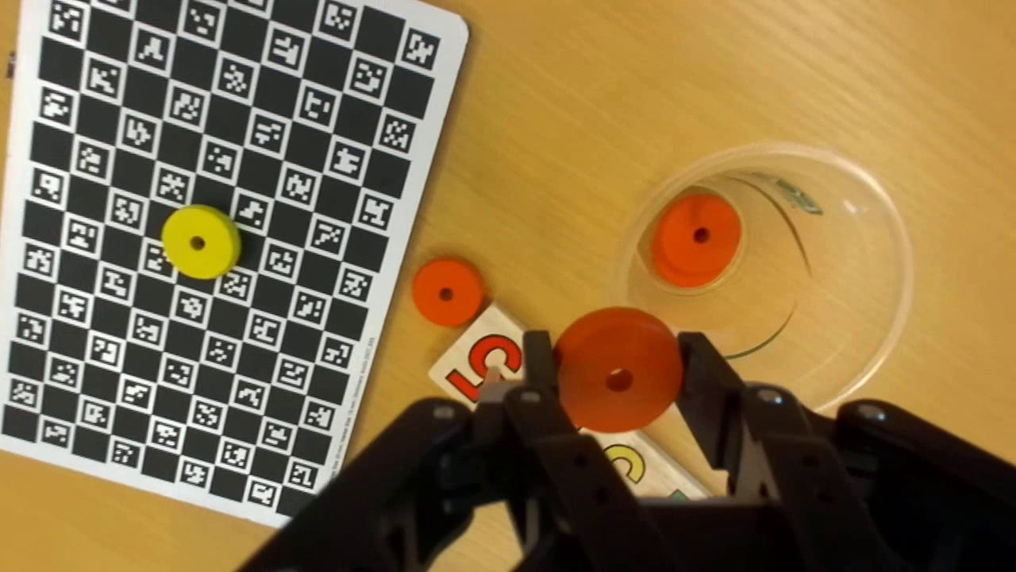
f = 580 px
The camera depth at the colorless cup is 28.1 cm.
The estimated depth of the orange disc near (619, 338) from the camera is 15.3 cm.
In reality, the yellow disc near (185, 231) is 3.8 cm wide.
